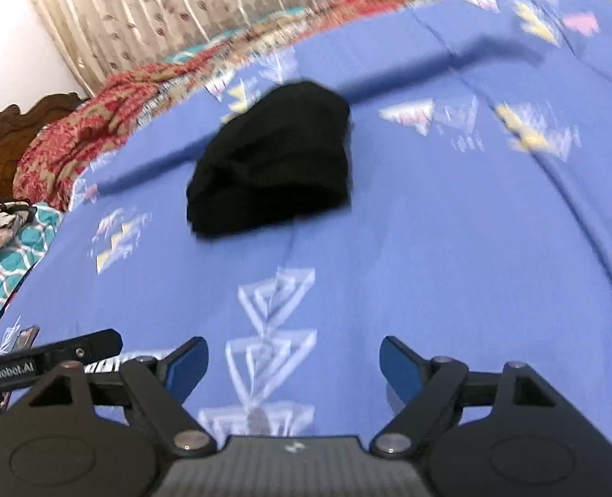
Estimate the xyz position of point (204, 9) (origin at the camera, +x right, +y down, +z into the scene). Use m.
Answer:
(-0.392, -0.969, 1.075)

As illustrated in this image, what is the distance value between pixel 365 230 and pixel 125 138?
2.741ft

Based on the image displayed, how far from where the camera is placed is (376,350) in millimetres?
199

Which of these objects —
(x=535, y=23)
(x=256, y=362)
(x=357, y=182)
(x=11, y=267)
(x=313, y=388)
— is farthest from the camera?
(x=11, y=267)

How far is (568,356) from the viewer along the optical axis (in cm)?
13.8

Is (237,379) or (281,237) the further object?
(281,237)

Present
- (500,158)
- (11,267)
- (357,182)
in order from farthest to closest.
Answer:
(11,267) → (357,182) → (500,158)

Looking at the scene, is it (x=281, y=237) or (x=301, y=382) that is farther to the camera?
(x=281, y=237)

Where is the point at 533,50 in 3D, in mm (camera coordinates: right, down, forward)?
(392, -341, 410)

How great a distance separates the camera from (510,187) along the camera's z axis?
0.825 feet

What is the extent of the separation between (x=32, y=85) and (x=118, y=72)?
1.433ft

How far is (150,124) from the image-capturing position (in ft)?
2.402

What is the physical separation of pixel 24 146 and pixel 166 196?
102.9cm

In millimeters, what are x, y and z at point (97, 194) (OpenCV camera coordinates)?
(-531, -143, 747)

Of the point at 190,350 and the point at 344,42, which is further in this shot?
the point at 344,42

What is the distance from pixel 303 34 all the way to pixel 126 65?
44.03 inches

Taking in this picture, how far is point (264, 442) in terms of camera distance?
0.180ft

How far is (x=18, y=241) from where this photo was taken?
65.7 centimetres

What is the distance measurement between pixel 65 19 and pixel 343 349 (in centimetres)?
184.7

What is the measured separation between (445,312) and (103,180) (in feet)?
2.681

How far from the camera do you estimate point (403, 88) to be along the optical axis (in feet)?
1.620

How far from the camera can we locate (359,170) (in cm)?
36.5

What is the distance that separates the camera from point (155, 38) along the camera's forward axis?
3.864ft
